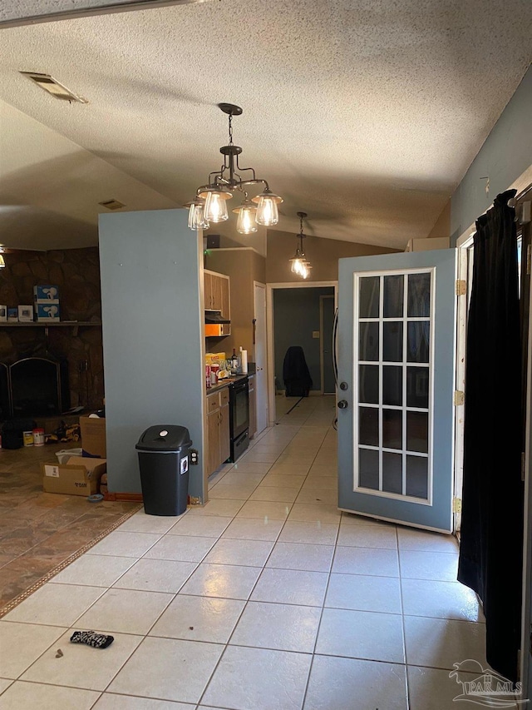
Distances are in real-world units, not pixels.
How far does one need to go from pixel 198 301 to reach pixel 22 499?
7.74ft

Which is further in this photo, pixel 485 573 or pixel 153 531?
pixel 153 531

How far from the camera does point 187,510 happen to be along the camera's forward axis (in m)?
4.04

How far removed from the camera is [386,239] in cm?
625

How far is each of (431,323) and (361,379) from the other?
696 millimetres

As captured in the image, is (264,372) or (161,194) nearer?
(161,194)

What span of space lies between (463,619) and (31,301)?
6.88 m

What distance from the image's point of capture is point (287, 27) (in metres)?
1.81

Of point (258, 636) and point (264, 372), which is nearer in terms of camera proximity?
point (258, 636)

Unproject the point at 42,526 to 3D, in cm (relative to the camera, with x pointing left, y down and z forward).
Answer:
(172, 132, 378)

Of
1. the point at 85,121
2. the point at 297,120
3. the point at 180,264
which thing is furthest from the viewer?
the point at 180,264

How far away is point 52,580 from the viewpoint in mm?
2965

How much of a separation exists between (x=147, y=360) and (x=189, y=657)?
98.0 inches

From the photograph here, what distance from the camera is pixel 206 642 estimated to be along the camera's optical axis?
93.0 inches

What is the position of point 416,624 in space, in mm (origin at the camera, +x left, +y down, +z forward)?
(-762, 1360, 2480)

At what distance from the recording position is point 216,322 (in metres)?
6.10

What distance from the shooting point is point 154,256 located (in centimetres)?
416

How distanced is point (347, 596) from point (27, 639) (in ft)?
5.45

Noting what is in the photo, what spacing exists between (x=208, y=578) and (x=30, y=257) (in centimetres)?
600

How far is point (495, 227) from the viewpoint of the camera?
2086mm

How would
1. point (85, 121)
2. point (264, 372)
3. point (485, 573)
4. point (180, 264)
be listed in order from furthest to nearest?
point (264, 372)
point (180, 264)
point (85, 121)
point (485, 573)

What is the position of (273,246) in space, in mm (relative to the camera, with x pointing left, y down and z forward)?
(-117, -1603, 7289)

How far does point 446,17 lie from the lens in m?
1.59
